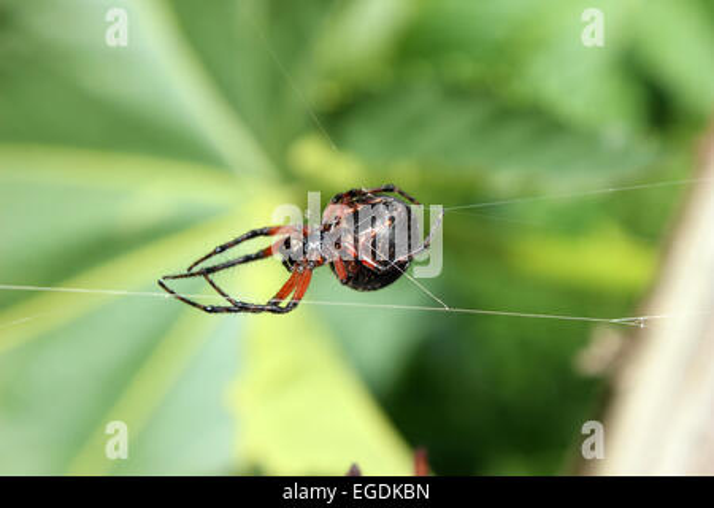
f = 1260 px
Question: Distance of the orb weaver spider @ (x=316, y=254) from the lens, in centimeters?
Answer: roughly 12.2 centimeters

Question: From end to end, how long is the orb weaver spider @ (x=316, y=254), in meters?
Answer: roughly 0.027 meters

